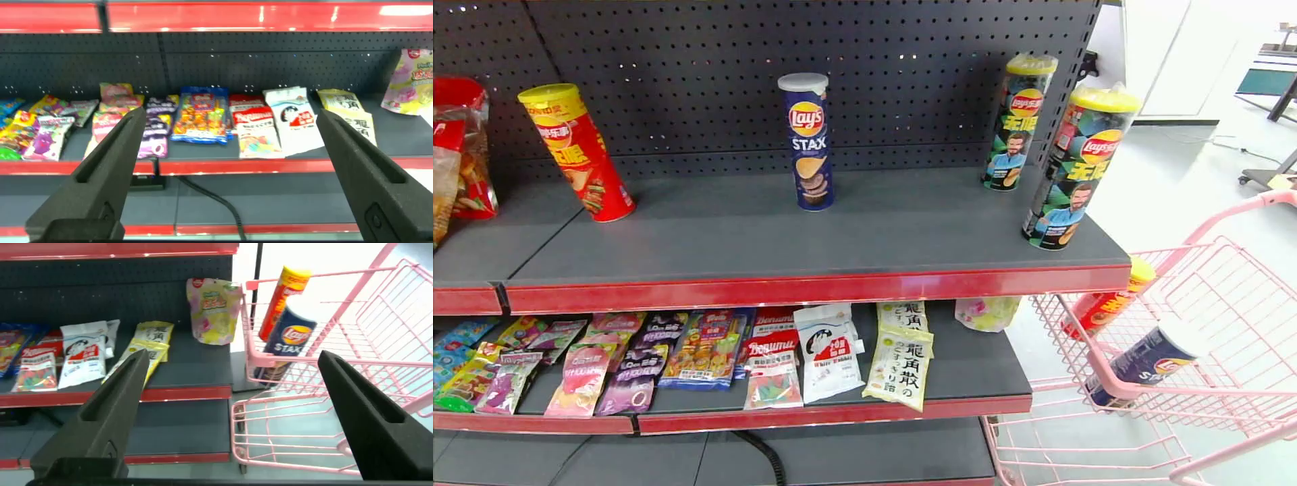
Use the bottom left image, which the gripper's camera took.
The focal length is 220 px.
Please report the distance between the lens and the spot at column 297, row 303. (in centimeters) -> 37.9 centimeters
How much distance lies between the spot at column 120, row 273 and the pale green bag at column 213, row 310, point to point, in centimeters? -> 31.1 centimeters
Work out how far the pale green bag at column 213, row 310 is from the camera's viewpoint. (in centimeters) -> 69.3 centimeters
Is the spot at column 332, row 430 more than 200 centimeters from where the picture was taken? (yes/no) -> no
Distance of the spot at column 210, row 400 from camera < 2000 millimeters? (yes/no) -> yes
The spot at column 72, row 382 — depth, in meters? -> 0.650 meters
